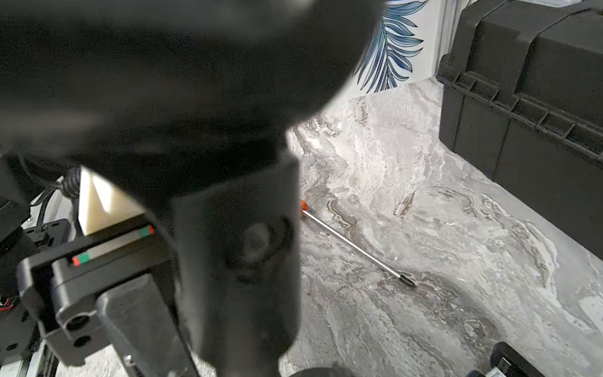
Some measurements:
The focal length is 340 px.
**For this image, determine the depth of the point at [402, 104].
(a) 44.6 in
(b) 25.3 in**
(b)

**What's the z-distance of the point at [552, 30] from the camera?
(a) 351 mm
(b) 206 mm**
(a)

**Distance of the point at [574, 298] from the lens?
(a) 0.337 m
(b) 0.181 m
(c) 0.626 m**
(a)

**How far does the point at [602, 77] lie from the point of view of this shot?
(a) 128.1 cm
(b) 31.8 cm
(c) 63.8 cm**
(b)

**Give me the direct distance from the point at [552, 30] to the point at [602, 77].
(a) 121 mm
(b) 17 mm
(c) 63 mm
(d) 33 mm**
(c)

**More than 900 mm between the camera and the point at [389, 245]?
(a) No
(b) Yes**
(a)

